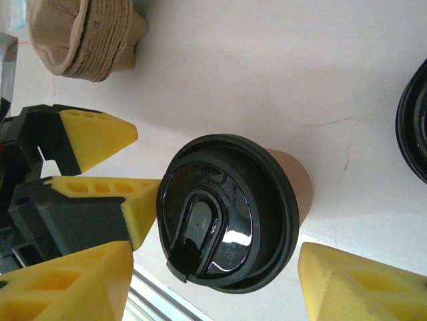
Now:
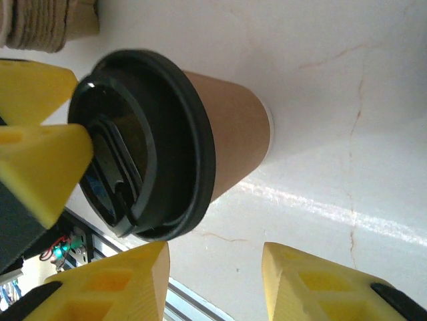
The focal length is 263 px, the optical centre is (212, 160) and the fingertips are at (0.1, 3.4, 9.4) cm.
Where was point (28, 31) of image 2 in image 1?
[83, 66]
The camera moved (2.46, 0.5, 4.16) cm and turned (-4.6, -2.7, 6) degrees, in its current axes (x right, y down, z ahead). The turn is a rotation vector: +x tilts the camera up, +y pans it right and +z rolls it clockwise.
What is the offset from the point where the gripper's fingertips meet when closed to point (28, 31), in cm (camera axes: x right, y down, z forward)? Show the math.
Same point in image 1: (83, 66)
Lens distortion: small
With the camera's turn undone = (83, 66) rotated by (4.6, 2.7, -6) degrees = (84, 58)
Shift in x = 84 - 28 = 56 px
Pixels from centre = 84 - 212 = -128 px
Depth = (focal length * move right - pixels from centre * move ahead) / shift = (263 * 2.46 - (-128) * 4.16) / 56 = (646.98 - (-532.48)) / 56 = 1179.46 / 56 = 21.1 cm
Right of the camera = (x - centre x) * depth / focal length = (28 - 212) * 21.1 / 263 = -14.8 cm
Down from the camera = (y - centre y) * depth / focal length = (31 - 160) * 21.1 / 263 = -10.3 cm
From the fingertips = (right, down, depth) - fingertips = (-14.8, -10.3, 21.1) - (0.1, 3.4, 9.4) = (-14.9, -13.7, 11.7) cm
Would the fingertips close on that exact spot? no
